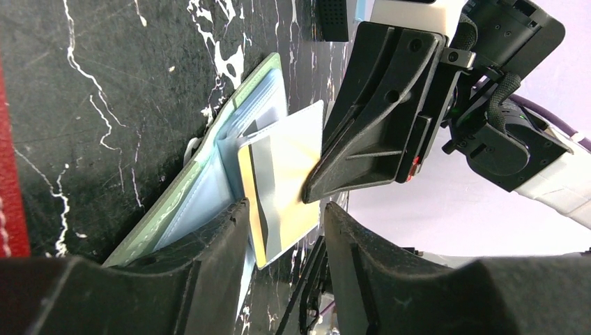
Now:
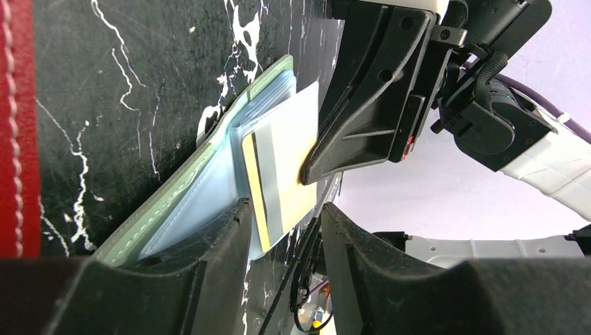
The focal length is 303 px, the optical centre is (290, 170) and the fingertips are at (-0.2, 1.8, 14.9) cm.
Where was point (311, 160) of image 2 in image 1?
[313, 179]
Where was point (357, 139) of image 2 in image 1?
[362, 159]
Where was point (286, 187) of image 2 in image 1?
[285, 205]
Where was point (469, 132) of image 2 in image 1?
[482, 153]
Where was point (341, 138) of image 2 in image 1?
[345, 158]
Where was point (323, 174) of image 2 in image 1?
[325, 193]
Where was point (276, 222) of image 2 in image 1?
[274, 239]
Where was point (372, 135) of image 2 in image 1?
[378, 155]
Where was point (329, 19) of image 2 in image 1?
[320, 42]
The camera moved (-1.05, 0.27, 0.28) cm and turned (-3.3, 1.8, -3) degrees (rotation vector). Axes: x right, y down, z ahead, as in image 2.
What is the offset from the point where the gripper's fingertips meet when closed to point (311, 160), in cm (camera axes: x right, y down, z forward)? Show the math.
In image 1: (313, 179)
Lens distortion: small
With the camera's turn undone = (313, 179) rotated by (3.3, -1.8, 3) degrees = (303, 162)
Shift in x = 303 - 311 = -8 px, too small to triangulate
Depth ~ 17.8 cm
Right of the camera = (x - centre x) * depth / focal length = (311 - 290) * 17.8 / 303 = 1.2 cm
Down from the camera = (y - centre y) * depth / focal length = (160 - 170) * 17.8 / 303 = -0.6 cm
From the fingertips = (right, down, depth) - fingertips = (1.2, -0.6, 17.8) - (-0.2, 1.8, 14.9) = (1.4, -2.4, 2.9) cm
Between the fingers? no
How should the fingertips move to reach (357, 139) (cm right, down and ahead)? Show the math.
In image 1: (362, 159)
Lens distortion: small
With the camera's turn undone = (362, 159) rotated by (3.3, -1.8, 3) degrees = (353, 145)
Shift in y = 145 - 139 = 6 px, too small to triangulate
Depth ~ 20.6 cm
Right of the camera = (x - centre x) * depth / focal length = (357 - 290) * 20.6 / 303 = 4.6 cm
Down from the camera = (y - centre y) * depth / focal length = (139 - 170) * 20.6 / 303 = -2.1 cm
From the fingertips = (right, down, depth) - fingertips = (4.6, -2.1, 20.6) - (-0.2, 1.8, 14.9) = (4.8, -3.9, 5.7) cm
Between the fingers? no
